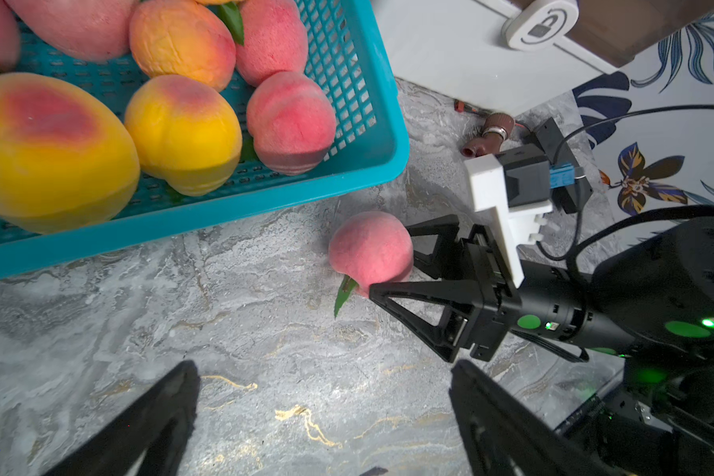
> First claim: the brown nozzle is closer to the camera than the yellow peach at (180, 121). Second claim: the yellow peach is closer to the camera than the brown nozzle. Which should be rejected, the first claim or the second claim?
The first claim.
> When shrinking the frame from the left edge only, which survives the crop longest, the yellow peach or the brown nozzle?
The brown nozzle.
> Scanning the image column by column from right to left, which do you reach first, the brown nozzle or the green leaf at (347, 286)?
The brown nozzle.
> Sweeping the gripper from the image's right edge toward its left edge, which object does it meet first, the green leaf or the yellow peach?
The green leaf.
> If each object's y is its pixel distance from the top edge of the image, which is farther from zero, the yellow peach or the green leaf?
The green leaf.
